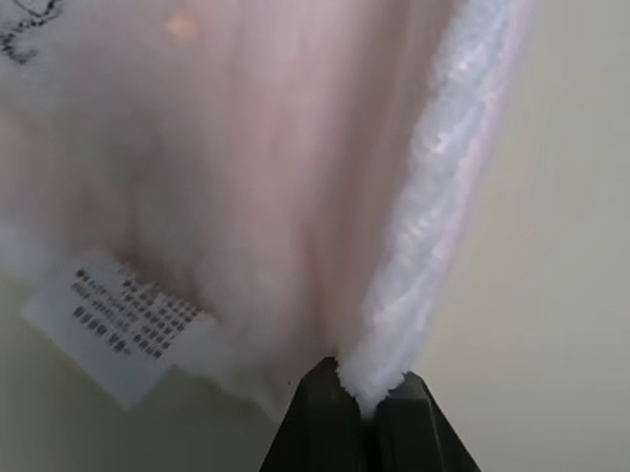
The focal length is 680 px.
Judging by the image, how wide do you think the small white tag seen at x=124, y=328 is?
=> 3 centimeters.
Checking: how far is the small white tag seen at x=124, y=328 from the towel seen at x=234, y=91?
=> 5 centimeters.
